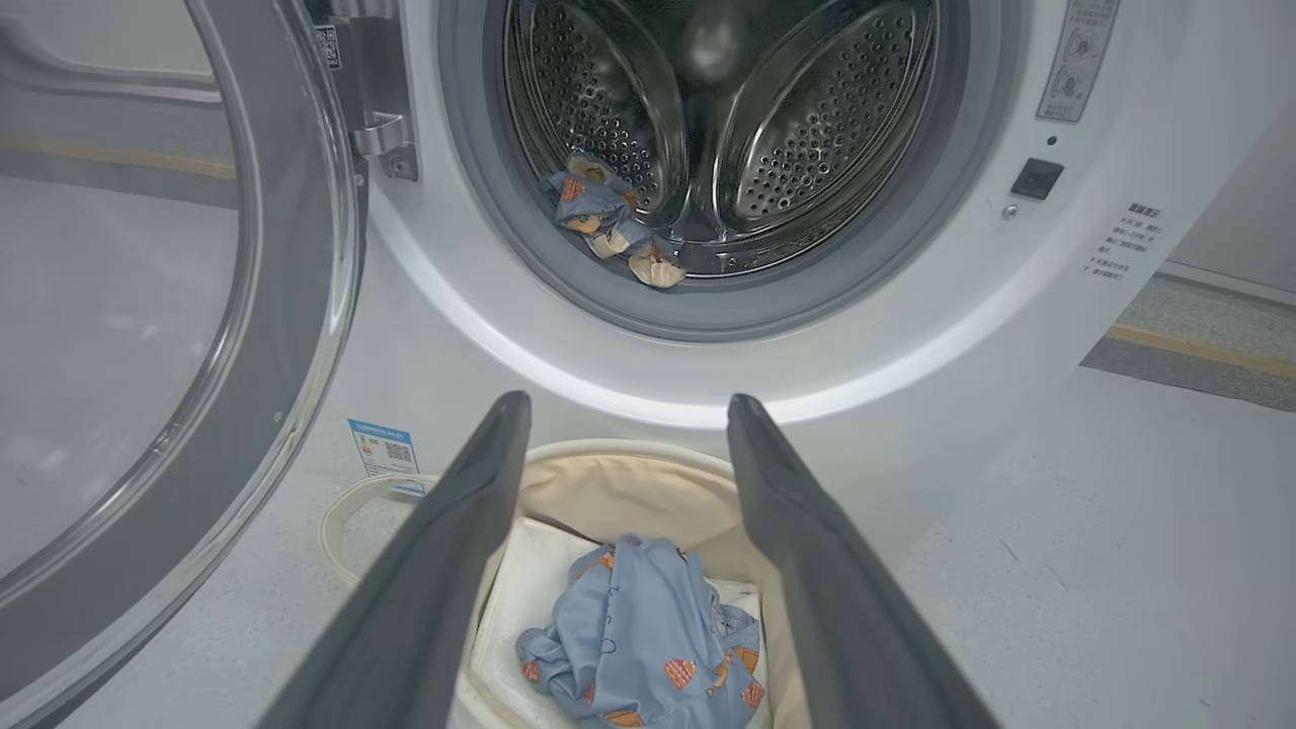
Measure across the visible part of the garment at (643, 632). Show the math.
Physical size ≈ 20.1 cm
Edges: (523, 632), (758, 632)
Size in the image = 758 − 523 = 235 px
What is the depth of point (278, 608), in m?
0.504
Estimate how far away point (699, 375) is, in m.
0.435
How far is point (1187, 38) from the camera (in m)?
0.226
